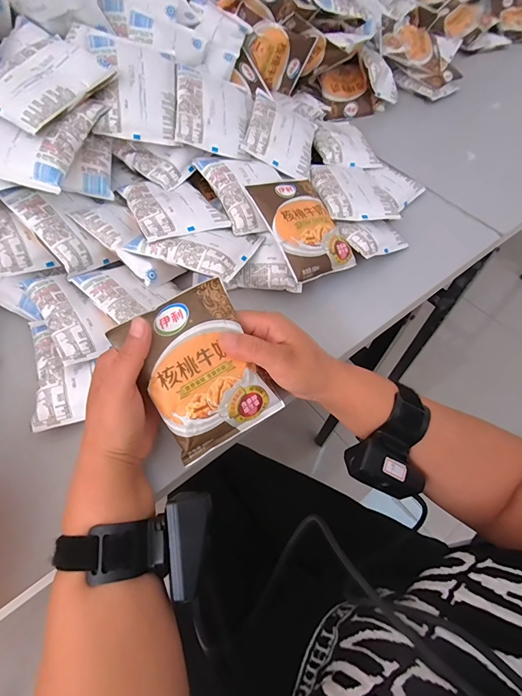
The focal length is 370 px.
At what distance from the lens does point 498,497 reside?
0.331 m

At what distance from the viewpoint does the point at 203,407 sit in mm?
301

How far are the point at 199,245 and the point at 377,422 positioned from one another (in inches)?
9.81

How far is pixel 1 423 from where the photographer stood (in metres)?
0.345

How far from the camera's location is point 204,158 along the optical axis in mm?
457

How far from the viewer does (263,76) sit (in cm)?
57.9

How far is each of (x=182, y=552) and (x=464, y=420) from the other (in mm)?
277

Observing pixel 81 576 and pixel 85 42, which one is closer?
pixel 81 576

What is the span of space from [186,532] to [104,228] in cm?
31.9

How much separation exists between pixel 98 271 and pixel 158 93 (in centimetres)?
22.6

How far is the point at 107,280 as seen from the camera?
1.273ft

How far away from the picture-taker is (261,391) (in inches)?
12.65

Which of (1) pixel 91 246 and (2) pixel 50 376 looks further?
(1) pixel 91 246

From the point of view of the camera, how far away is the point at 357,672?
0.223 m

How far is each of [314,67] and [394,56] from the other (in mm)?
181

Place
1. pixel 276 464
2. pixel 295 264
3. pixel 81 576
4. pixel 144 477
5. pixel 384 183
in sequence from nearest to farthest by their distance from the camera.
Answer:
pixel 81 576
pixel 144 477
pixel 295 264
pixel 384 183
pixel 276 464

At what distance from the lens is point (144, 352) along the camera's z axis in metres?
0.273

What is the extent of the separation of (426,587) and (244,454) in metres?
0.577

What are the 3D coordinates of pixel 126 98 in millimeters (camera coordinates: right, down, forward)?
(-152, -282, 418)

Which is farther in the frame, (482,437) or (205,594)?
(205,594)

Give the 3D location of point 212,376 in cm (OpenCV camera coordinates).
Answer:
(-3.9, 2.4, 30.0)

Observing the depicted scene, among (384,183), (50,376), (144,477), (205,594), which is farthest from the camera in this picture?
(384,183)

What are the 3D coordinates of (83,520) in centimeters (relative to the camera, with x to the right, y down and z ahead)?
(-12.4, 12.0, 25.6)
